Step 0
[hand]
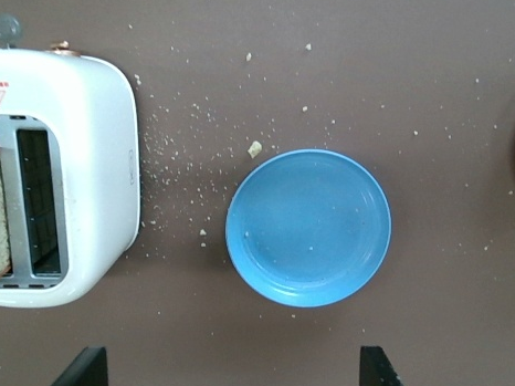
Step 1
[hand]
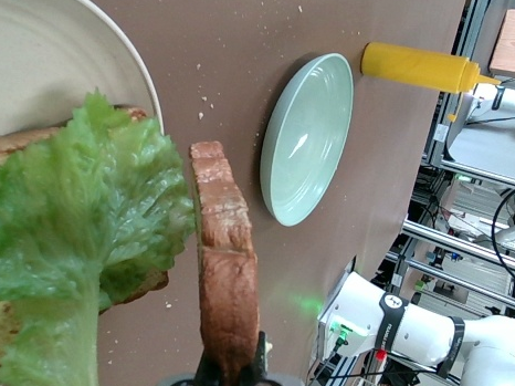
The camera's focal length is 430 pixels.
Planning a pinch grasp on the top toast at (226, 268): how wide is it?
0.017 m
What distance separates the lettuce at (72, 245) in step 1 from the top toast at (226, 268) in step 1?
0.105 m
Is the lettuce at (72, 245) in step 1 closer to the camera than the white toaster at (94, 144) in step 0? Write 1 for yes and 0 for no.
1
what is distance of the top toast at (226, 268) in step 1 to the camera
0.128 m
